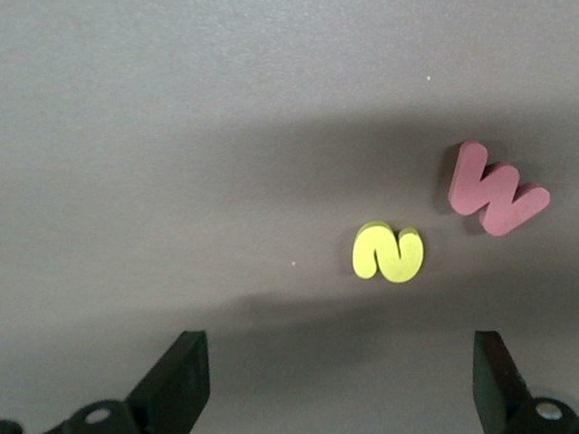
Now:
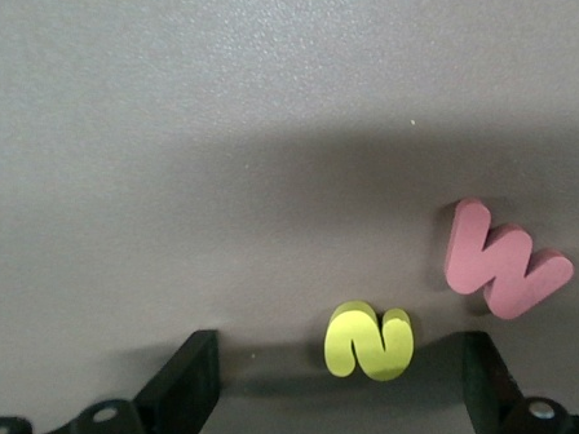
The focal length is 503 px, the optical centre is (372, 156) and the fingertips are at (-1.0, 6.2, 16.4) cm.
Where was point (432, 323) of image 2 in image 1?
[438, 239]
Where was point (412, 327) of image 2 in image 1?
[422, 241]
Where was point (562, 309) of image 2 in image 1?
[540, 230]
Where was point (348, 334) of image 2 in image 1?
[371, 245]
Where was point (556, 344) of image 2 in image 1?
[534, 258]
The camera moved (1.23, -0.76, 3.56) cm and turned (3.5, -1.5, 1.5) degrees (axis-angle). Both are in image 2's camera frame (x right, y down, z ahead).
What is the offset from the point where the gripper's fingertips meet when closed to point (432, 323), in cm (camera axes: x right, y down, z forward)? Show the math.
Same point in image 1: (438, 239)
Lens distortion: small
Without the rotation = (438, 239) rotated by (-3.5, 1.5, -1.5) degrees = (455, 269)
Disparity in y = 269 - 323 = -54 px
Pixels from centre = 269 - 156 = 113 px
Depth = (focal length * move down - pixels from centre * move ahead) / disparity = (503 * (-0.76) - 113 * 3.56) / (-54) = (-382.28 - 402.28) / (-54) = -784.56 / (-54) = 14.5 cm
Right of the camera = (x - centre x) * depth / focal length = (432 - 372) * 14.5 / 503 = 1.7 cm
Down from the camera = (y - centre y) * depth / focal length = (323 - 156) * 14.5 / 503 = 4.8 cm
Offset = (right, down, depth) - fingertips = (1.7, 4.8, 14.5) - (-1.0, 6.2, 16.4) = (2.7, -1.4, -1.9) cm
If I closed now, would that point be between the fingertips? maybe
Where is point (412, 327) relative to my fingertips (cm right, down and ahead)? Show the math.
Same point in image 1: (422, 241)
Lens distortion: small
Without the rotation = (422, 241) rotated by (-3.5, 1.5, -1.5) degrees = (439, 272)
Disparity in y = 272 - 327 = -55 px
Pixels from centre = 272 - 156 = 116 px
Depth = (focal length * move down - pixels from centre * move ahead) / disparity = (503 * (-0.76) - 116 * 3.56) / (-55) = (-382.28 - 412.96) / (-55) = -795.24 / (-55) = 14.5 cm
Right of the camera = (x - centre x) * depth / focal length = (412 - 372) * 14.5 / 503 = 1.2 cm
Down from the camera = (y - centre y) * depth / focal length = (327 - 156) * 14.5 / 503 = 4.9 cm
Offset = (right, down, depth) - fingertips = (1.2, 4.9, 14.5) - (-1.0, 6.2, 16.4) = (2.2, -1.3, -1.9) cm
If I closed now, would that point be between the fingertips? maybe
